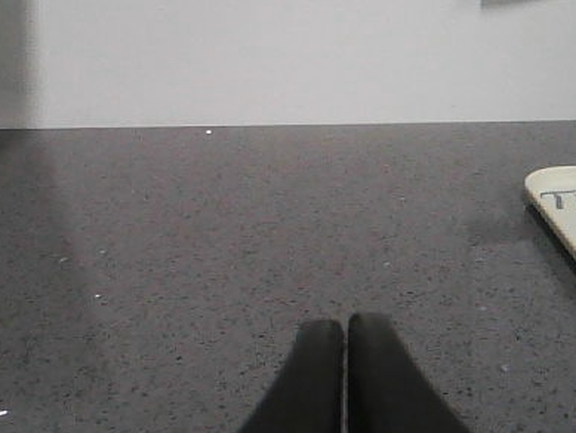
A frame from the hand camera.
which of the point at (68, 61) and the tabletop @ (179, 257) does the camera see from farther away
The point at (68, 61)
